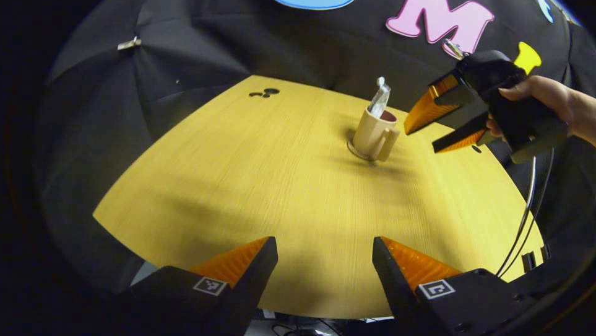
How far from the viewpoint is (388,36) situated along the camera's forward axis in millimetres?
449

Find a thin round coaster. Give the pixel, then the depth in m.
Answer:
(356, 152), 0.441 m

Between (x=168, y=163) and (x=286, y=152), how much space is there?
0.811 feet

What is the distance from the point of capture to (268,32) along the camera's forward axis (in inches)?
20.69

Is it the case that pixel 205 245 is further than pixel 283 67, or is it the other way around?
pixel 283 67

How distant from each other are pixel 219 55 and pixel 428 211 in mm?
847

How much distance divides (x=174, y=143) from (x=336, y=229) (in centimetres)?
37.4

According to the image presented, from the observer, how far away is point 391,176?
398 millimetres

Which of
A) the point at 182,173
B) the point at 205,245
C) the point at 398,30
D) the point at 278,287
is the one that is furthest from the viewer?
the point at 398,30

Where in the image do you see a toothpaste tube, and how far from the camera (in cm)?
(379,97), 36.7 cm

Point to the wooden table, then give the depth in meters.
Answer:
[254,186], 0.331 meters

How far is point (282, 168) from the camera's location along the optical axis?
1.226 ft

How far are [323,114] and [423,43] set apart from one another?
448mm

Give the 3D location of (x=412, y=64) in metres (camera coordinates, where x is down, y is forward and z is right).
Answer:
(-0.404, 0.506, 0.380)

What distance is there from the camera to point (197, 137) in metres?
0.397

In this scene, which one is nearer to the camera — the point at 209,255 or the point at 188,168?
the point at 209,255

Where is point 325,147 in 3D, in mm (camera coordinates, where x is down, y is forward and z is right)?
(-52, 443, 63)

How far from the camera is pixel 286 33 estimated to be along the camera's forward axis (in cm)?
52.3

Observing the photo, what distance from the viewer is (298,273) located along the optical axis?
8.97 inches

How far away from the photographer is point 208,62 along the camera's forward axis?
0.593m
